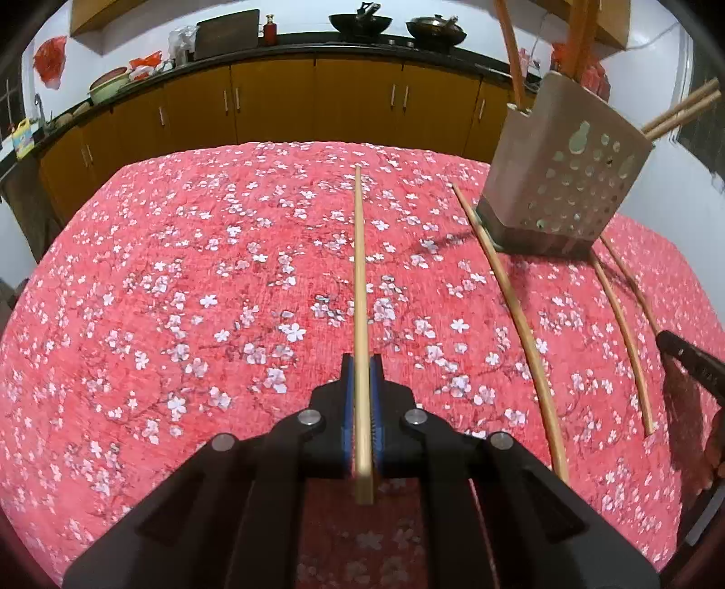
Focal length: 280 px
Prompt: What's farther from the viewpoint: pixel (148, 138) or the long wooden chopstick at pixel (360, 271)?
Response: pixel (148, 138)

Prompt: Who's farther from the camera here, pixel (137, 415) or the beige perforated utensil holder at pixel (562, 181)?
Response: the beige perforated utensil holder at pixel (562, 181)

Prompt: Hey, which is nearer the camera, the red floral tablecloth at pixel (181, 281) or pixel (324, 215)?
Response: the red floral tablecloth at pixel (181, 281)

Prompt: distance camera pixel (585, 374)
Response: 13.0 cm

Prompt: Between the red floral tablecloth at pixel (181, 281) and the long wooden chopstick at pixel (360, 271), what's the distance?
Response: 11.4 cm

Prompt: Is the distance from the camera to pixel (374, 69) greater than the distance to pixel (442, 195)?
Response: yes

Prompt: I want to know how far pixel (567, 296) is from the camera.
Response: 17.2 cm

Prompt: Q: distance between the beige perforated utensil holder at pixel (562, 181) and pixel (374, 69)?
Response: 115.5 cm

